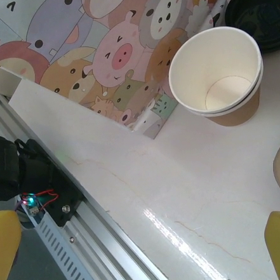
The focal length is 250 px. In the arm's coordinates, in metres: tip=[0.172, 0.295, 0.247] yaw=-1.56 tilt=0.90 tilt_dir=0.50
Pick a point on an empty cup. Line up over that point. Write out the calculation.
Empty cup: pixel (216, 72)
Going straight down, the gripper lands at: (243, 215)
Offset right in the picture ≈ -0.007 m
Offset up in the picture ≈ 0.168 m
Picture right, in the arm's axes = (cos(yaw), sin(yaw)) = (cos(-1.56), sin(-1.56)) = (0.011, -1.000)
Picture up, in the arm's axes = (-sin(yaw), cos(yaw)) = (1.000, 0.011)
Move = offset right × picture right + offset up × picture up = -0.007 × (0.011, -1.000) + 0.168 × (1.000, 0.011) = (0.168, 0.009) m
Goal = tip + move = (0.172, 0.295) + (0.168, 0.009) = (0.340, 0.304) m
Distance to move = √(0.168² + 0.009²) = 0.168 m
Lined up to begin with (within 0.02 m)? 0.168 ≥ 0.02, so no
